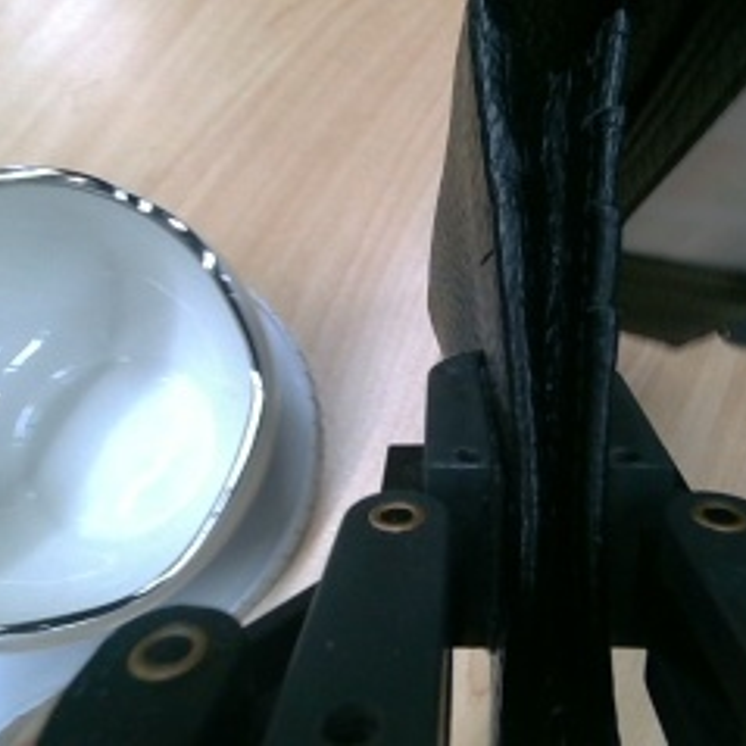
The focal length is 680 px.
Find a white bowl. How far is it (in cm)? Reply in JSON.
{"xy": [39, 360], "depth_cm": 24.4}
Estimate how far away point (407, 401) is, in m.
0.274
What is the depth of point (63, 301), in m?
0.238
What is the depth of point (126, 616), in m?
0.179
